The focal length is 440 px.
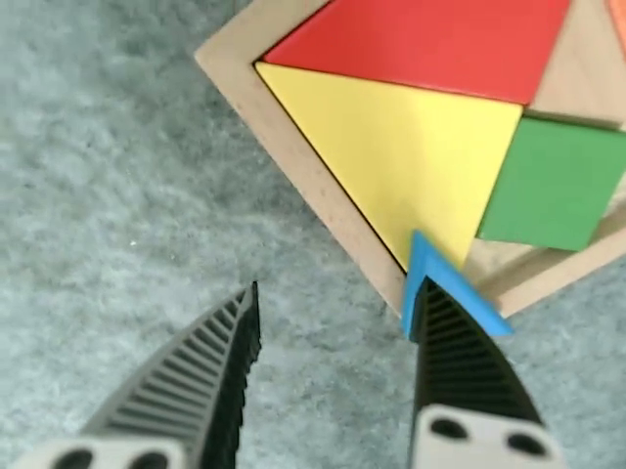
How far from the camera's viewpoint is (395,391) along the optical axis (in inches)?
6.83

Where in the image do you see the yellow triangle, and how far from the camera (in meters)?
[391,147], 0.119 meters

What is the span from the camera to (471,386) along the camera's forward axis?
0.281ft

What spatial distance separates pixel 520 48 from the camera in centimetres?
10.8

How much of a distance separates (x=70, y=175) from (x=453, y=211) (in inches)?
4.29

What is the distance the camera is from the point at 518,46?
107 mm

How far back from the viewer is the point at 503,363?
0.297 feet

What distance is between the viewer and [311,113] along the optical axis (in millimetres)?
113

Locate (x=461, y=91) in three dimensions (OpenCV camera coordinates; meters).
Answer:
(0.038, -0.036, 0.112)

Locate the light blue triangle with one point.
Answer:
[423, 262]

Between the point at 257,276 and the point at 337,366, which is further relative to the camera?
the point at 337,366

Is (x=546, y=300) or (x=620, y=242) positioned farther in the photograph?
(x=546, y=300)

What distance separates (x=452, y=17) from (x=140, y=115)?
82mm

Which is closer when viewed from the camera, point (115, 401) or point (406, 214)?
point (115, 401)

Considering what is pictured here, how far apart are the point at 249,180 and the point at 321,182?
22mm

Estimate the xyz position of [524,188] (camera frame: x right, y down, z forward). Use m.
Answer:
(0.060, -0.013, 0.125)

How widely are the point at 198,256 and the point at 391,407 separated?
10.0 cm

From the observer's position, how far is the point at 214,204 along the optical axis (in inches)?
5.16

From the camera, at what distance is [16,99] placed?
0.373 feet
